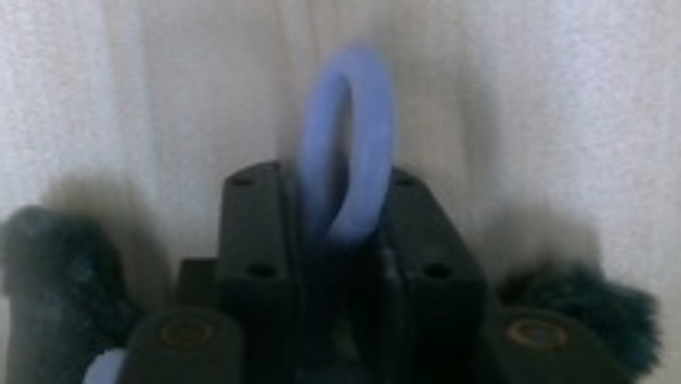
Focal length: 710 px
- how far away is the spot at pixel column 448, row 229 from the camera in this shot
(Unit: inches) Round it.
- The camera is 3 in from the spot at pixel column 448, row 229.
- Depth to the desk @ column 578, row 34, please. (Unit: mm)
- The desk @ column 578, row 34 sits about 98 mm away.
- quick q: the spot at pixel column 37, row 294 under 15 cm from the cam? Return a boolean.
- true
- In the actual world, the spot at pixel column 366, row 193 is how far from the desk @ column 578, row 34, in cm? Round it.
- Roughly 4 cm.
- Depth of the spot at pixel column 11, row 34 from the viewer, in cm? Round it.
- The spot at pixel column 11, row 34 sits about 10 cm away.
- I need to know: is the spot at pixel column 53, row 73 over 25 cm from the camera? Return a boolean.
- false
